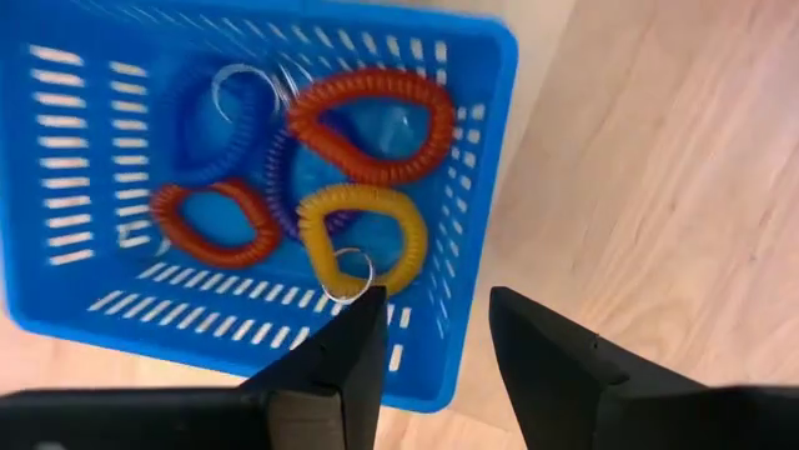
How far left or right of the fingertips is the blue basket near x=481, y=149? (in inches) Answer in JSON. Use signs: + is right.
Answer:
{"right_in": 0.4}
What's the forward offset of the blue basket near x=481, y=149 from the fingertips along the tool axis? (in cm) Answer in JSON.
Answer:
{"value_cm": 0.9}
